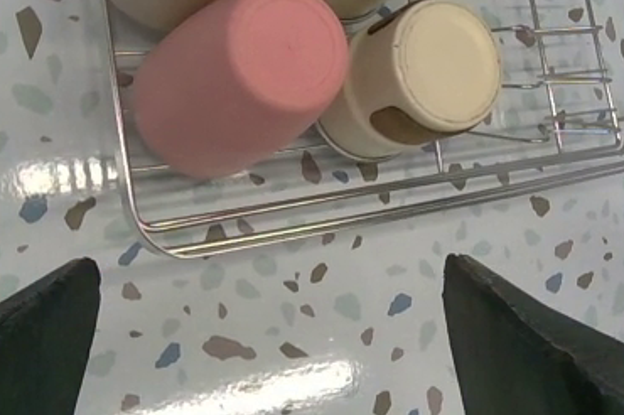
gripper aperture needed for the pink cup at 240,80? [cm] 6.5 cm
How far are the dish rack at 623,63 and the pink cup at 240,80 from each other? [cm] 41.7 cm
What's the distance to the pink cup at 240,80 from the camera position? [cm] 24.1 cm
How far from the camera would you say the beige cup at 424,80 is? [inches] 11.9 in
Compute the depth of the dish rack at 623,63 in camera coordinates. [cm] 54.1 cm
